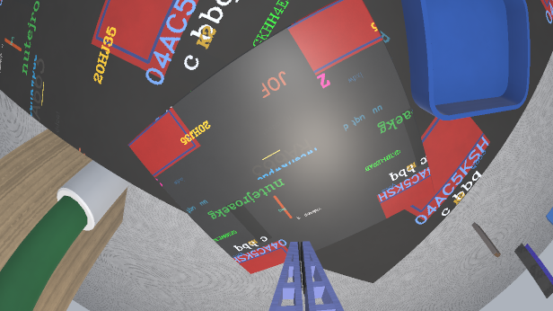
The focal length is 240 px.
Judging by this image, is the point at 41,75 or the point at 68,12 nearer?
the point at 68,12

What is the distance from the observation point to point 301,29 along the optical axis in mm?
134

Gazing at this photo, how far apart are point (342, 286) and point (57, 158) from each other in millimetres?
2102

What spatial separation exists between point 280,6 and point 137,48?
0.155 m

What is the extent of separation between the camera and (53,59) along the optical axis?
0.692 ft

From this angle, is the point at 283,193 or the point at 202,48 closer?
the point at 283,193

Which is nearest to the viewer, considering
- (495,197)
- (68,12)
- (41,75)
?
(68,12)

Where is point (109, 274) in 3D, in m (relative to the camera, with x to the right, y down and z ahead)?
(-1.755, 1.236, 1.902)

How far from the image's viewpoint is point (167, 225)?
1492 millimetres

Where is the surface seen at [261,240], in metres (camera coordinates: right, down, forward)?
(-0.014, 0.077, 0.212)

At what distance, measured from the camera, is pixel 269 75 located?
148 millimetres

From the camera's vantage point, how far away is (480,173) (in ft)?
0.888

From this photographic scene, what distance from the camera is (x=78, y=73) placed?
0.222 m

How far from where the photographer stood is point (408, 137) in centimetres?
16.3

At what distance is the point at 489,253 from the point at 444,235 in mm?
981

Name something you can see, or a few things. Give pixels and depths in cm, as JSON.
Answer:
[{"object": "tray", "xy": [468, 53], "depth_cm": 19.9}, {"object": "box", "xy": [293, 140], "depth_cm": 16.7}]

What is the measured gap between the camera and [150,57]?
219 millimetres

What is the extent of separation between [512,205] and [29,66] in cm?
279.1
